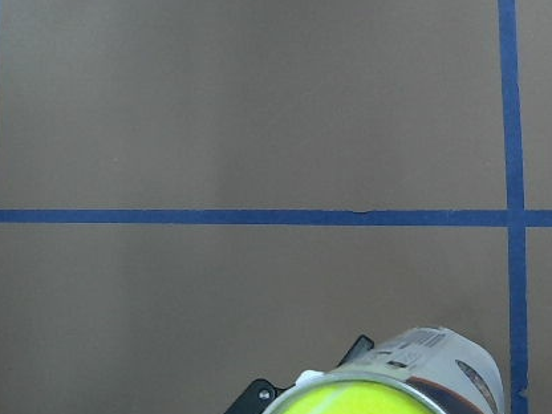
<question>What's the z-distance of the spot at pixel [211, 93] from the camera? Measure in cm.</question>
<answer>Approximately 43.7 cm</answer>
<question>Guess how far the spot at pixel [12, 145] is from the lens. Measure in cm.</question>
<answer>Approximately 49.3 cm</answer>
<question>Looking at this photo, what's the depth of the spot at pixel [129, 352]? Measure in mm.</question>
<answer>Approximately 454 mm</answer>
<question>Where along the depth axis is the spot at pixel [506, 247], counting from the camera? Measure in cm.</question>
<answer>Approximately 37.1 cm</answer>
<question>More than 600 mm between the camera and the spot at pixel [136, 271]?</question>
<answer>No</answer>
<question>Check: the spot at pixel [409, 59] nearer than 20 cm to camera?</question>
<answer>No</answer>
